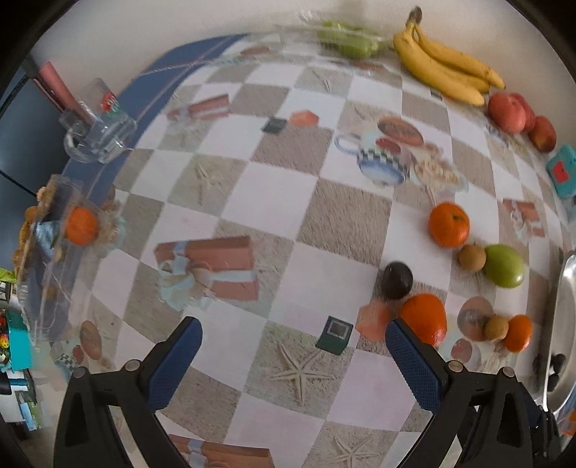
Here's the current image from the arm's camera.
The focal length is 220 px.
I want the depth gap: how far behind the point at (316, 279) is the point at (266, 92)? No need to be exact. Say it as you would aloud.

six centimetres

Who's closer to the camera, the point at (247, 67) or the point at (376, 367)?

the point at (376, 367)

please estimate depth for the point at (374, 431)
No need to be exact. Say it as you would aloud.

twelve centimetres

Give an estimate of the distance between the point at (247, 67) and the plum at (397, 280). No need to be exact. Say it as you would aloud.

thirty-three centimetres

camera to the plum at (397, 280) distance pls
No need to be exact. Say it as you would aloud.

thirteen centimetres

what is distance of the point at (115, 196) to the camera
No need to be exact. Say it as you would aloud.

twenty centimetres

